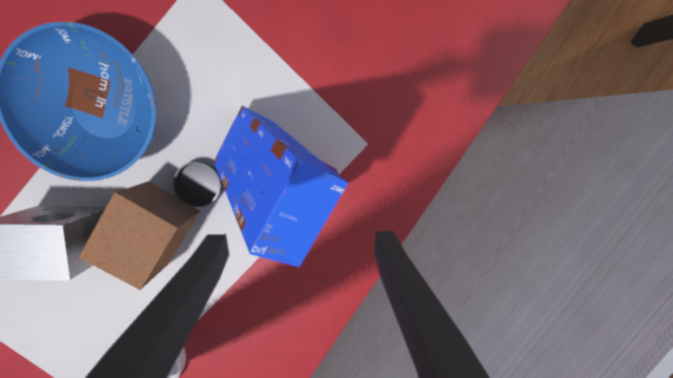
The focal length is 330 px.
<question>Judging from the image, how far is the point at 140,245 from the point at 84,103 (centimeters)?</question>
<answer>18</answer>
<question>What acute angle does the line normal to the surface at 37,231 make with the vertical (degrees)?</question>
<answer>0</answer>
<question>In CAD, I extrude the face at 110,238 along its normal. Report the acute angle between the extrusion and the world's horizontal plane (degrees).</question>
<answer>90</answer>
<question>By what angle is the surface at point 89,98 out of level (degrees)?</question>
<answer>0</answer>
